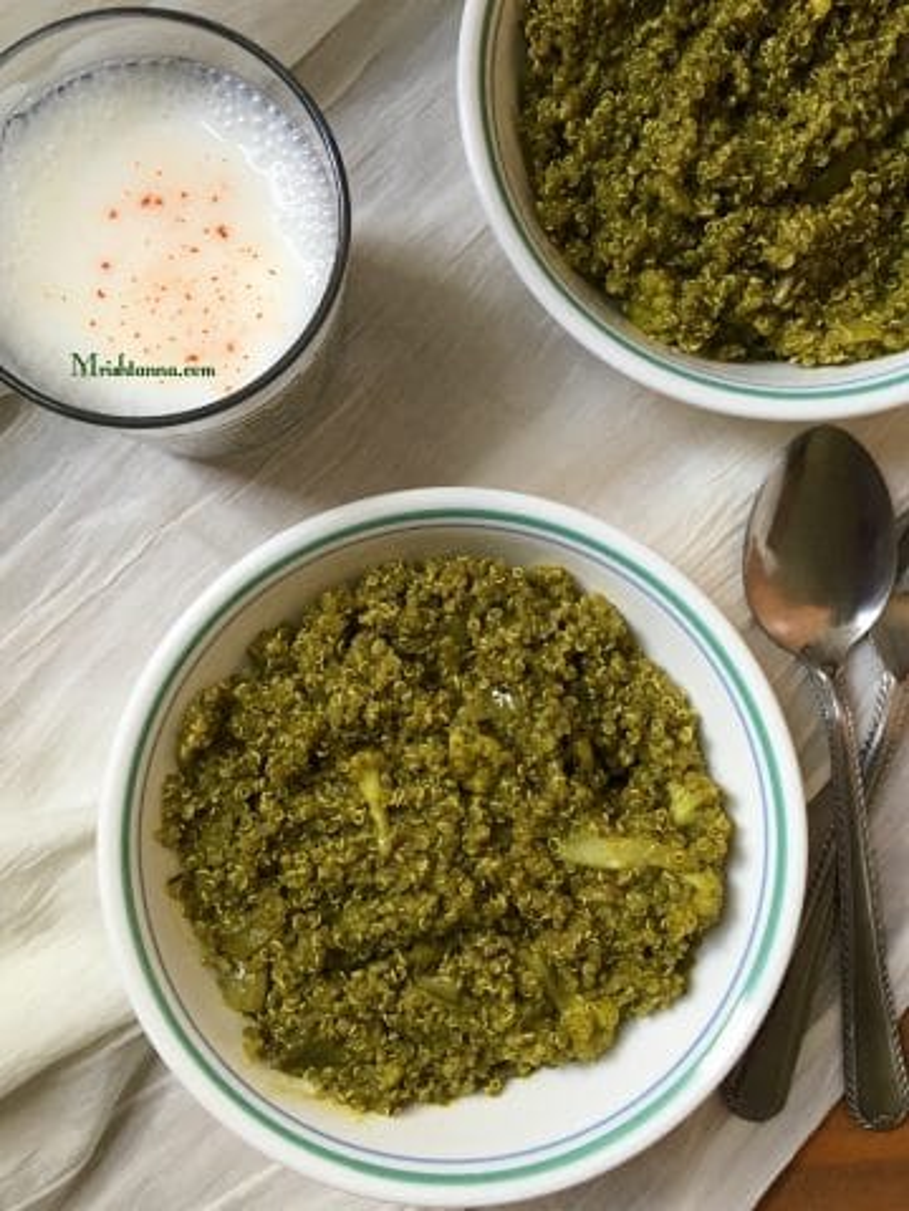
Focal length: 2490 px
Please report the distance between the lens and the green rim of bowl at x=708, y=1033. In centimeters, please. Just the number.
57.0

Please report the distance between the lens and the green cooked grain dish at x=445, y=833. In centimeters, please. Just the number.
56.4

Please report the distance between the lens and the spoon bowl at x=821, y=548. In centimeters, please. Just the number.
60.7

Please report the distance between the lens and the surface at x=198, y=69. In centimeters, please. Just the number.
58.5

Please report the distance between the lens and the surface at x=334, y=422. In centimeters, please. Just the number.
62.0

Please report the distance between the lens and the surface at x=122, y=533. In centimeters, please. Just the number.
61.7

